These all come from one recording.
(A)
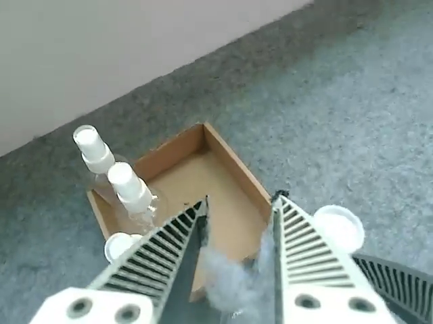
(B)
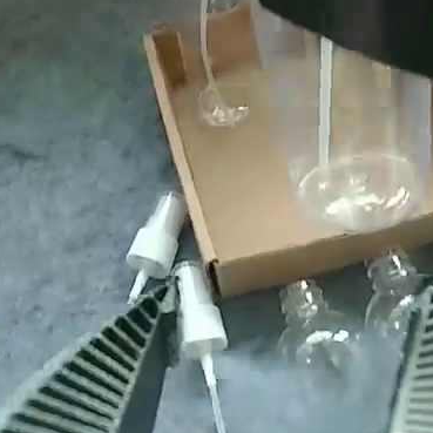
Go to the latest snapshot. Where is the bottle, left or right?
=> Right.
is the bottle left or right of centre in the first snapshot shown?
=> Left.
